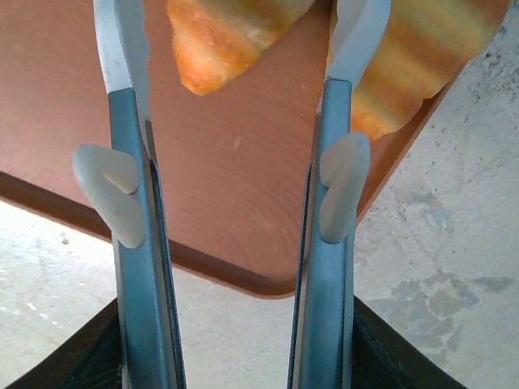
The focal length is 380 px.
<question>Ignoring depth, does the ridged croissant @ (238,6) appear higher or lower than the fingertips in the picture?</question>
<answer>Higher.</answer>
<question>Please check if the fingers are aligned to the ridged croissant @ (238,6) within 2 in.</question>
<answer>No.</answer>
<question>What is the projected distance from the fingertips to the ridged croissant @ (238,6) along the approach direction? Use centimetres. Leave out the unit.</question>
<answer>9.9</answer>
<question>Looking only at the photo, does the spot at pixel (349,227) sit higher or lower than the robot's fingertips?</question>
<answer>Higher.</answer>
